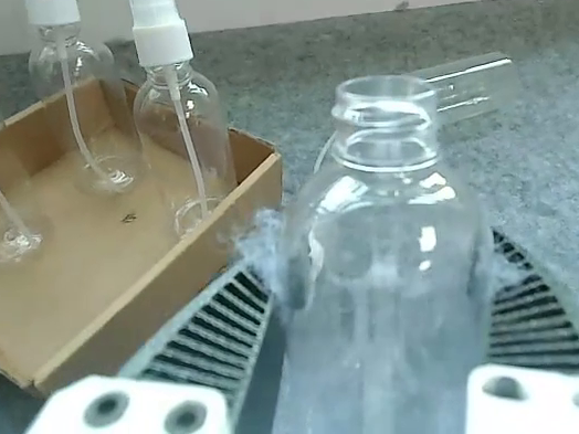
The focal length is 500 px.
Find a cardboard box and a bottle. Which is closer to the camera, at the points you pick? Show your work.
Cardboard box: pixel (63, 317), depth: about 25.1 cm
Bottle: pixel (179, 114), depth: about 22.8 cm
Compare the depths: 22.8 < 25.1
Answer: bottle
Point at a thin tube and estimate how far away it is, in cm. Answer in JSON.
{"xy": [169, 72], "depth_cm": 22.1}
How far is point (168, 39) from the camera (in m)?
0.22
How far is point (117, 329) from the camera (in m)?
0.22
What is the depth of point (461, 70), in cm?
44.5
